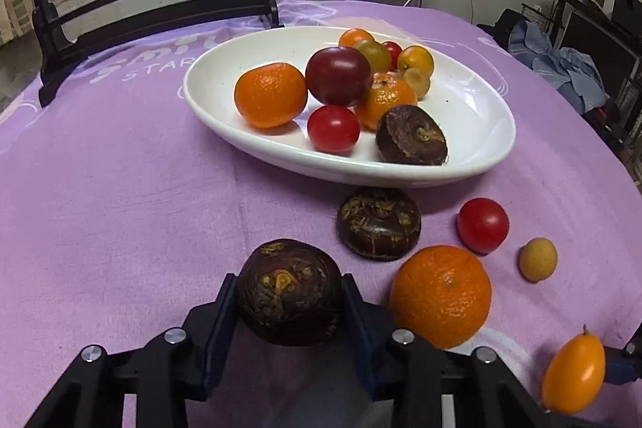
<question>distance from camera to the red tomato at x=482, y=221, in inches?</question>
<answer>4.9 in</answer>
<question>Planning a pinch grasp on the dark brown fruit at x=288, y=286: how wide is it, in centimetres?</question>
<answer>4.1 cm</answer>
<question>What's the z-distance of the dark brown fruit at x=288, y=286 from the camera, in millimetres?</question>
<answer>101 mm</answer>
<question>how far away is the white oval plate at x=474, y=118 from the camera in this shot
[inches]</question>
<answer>7.6 in</answer>
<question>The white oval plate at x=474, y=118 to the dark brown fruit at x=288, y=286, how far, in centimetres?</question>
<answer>20.8 cm</answer>
